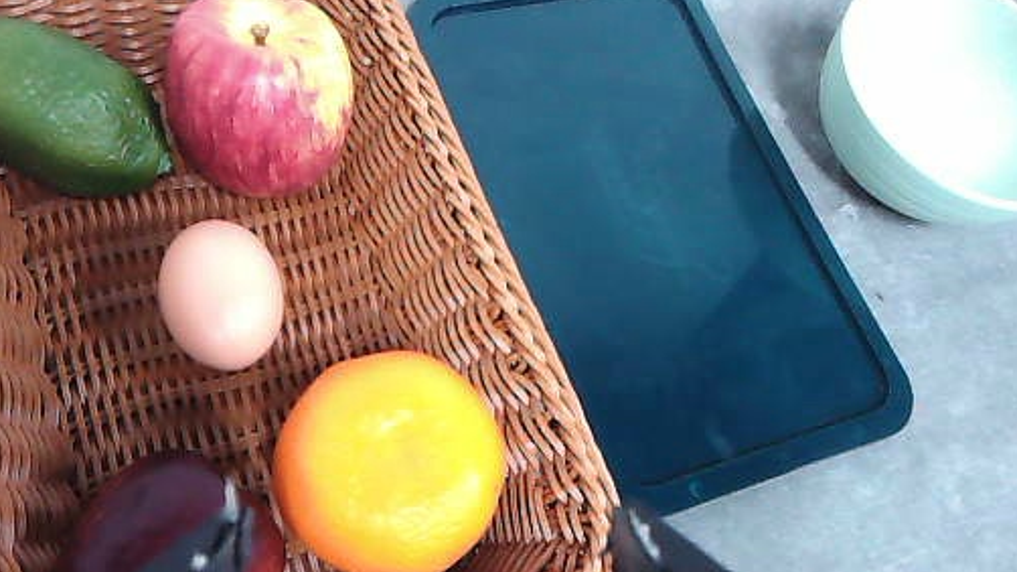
With the gripper opened to 2 centimeters, will the egg seen at (217, 282) fit between the fingers? Write 1 for yes and 0 for no. 0
